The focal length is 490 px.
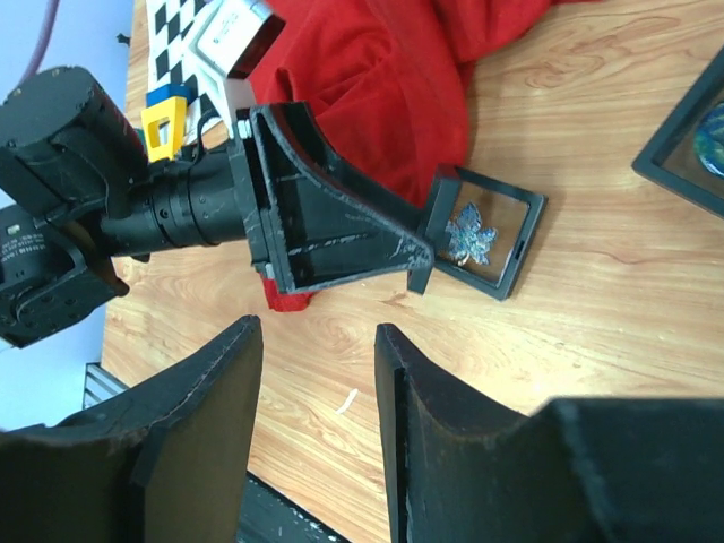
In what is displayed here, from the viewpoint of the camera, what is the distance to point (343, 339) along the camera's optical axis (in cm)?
41.4

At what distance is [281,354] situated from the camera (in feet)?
1.539

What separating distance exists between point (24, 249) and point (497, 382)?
30.1 centimetres

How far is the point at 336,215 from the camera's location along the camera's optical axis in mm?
262

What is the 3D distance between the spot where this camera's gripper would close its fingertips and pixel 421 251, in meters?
0.131

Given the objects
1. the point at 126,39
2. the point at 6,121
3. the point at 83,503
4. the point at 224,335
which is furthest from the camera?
the point at 126,39

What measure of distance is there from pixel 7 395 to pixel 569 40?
2.891ft

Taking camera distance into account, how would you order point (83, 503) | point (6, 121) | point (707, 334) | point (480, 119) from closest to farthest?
point (83, 503), point (6, 121), point (707, 334), point (480, 119)

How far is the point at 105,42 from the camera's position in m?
0.777

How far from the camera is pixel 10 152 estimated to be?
0.724 ft

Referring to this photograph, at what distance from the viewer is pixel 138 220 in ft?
0.927

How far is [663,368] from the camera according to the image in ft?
0.853

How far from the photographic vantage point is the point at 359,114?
37.2cm

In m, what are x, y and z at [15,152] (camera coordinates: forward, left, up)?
(0.220, 0.165, 0.057)

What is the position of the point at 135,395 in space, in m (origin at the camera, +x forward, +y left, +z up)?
(0.085, 0.041, -0.022)

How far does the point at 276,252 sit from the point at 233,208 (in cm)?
4.2

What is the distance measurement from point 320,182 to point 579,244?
157 mm

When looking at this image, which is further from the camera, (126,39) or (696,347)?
(126,39)

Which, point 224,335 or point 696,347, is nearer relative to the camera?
point 224,335

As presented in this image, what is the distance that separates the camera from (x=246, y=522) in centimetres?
49.2

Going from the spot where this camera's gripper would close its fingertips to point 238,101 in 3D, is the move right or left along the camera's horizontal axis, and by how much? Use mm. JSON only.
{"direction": "left", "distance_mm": 53}

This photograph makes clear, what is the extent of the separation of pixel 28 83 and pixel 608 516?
0.297m

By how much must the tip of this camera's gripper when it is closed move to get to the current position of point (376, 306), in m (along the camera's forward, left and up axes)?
(0.242, -0.025, -0.010)

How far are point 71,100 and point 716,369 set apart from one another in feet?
1.116

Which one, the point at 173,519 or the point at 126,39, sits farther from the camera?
the point at 126,39

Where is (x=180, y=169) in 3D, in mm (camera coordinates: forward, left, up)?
(282, 108, 61)

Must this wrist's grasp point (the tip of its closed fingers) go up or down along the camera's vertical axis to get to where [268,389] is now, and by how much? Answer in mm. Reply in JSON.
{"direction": "down", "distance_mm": 100}
